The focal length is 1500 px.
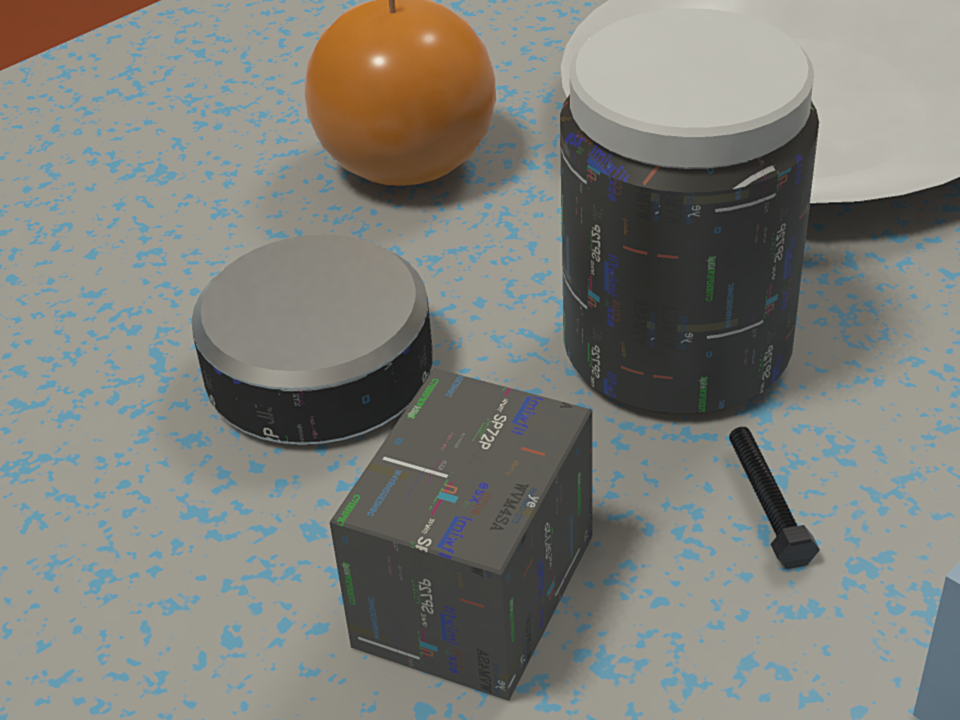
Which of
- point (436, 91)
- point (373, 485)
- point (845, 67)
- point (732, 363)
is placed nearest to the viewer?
point (373, 485)

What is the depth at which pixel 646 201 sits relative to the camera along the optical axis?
47.1 cm

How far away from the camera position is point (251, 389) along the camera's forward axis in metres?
0.514

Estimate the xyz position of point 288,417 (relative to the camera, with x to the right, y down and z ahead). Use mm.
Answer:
(-66, 20, 519)

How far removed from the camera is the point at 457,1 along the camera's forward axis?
77.0cm

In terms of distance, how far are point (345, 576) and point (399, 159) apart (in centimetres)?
22.6

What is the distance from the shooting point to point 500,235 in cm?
61.9

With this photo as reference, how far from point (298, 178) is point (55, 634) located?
0.253 m

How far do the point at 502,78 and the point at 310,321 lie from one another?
0.230m

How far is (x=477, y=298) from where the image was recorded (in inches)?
23.20

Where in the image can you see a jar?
(685, 207)

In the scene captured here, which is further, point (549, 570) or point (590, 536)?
point (590, 536)

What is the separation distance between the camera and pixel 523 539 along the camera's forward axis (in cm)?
41.9

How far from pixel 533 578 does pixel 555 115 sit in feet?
0.995

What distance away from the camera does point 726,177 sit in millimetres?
465

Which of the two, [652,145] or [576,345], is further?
[576,345]

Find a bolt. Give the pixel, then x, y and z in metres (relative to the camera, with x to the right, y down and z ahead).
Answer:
(786, 530), at (0.097, 0.054, 0.475)

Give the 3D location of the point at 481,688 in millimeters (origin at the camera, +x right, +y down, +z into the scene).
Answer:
(0, 98, 448)

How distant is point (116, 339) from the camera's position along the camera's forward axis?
22.89 inches
